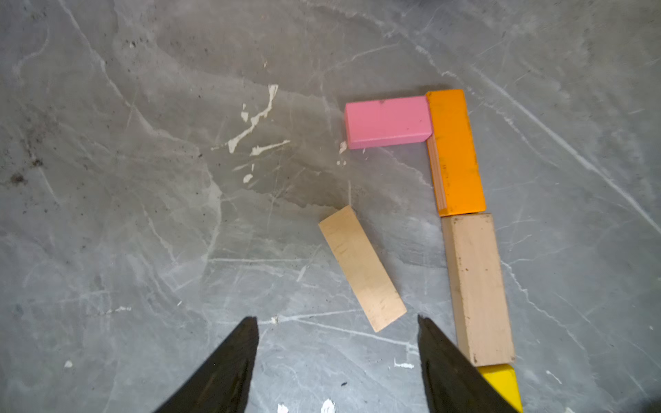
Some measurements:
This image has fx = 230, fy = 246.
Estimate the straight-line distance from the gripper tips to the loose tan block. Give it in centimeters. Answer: about 6.0 centimetres
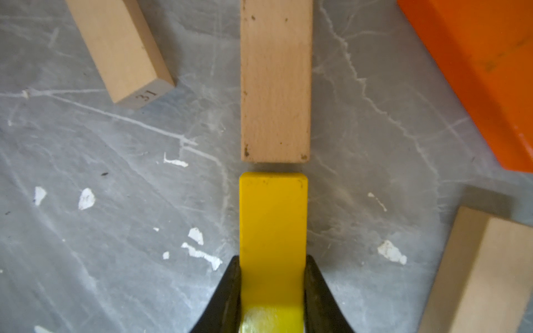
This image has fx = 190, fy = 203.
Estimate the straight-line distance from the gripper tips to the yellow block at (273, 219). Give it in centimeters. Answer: about 3.1 centimetres
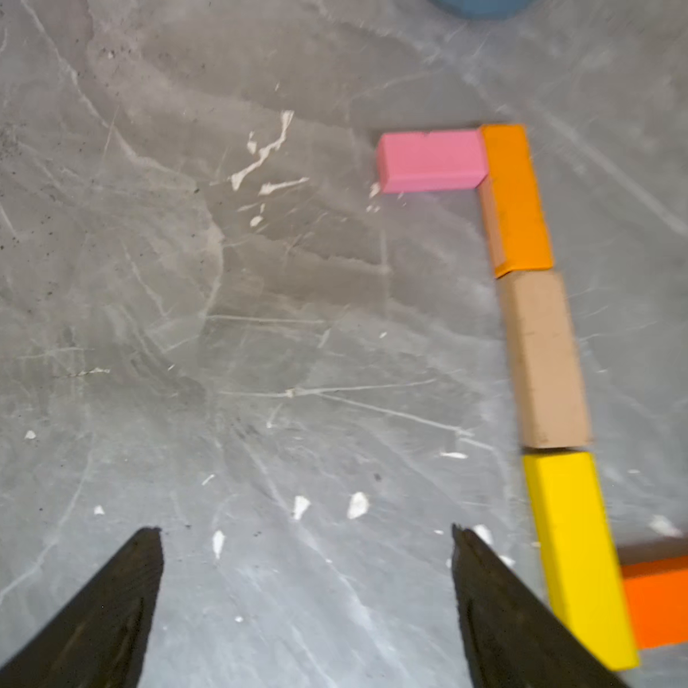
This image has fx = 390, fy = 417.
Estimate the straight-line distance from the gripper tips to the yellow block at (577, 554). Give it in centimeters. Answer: about 17.0 centimetres
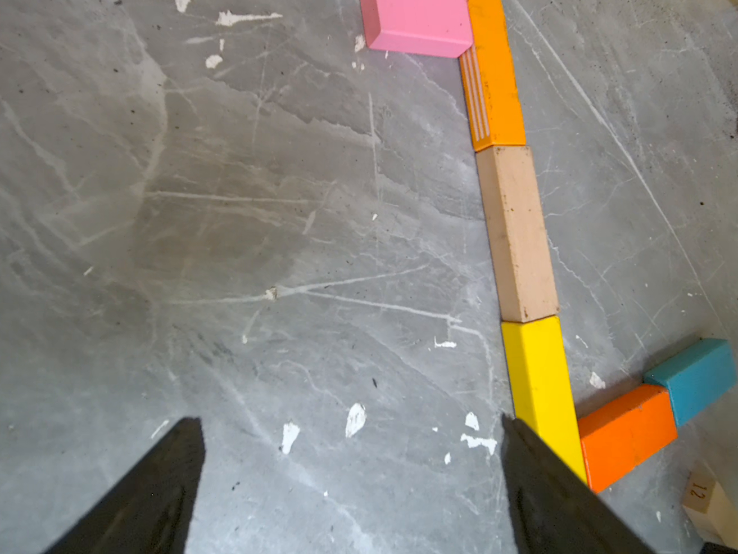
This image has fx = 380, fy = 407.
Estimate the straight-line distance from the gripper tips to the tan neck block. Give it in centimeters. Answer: about 15.0 centimetres
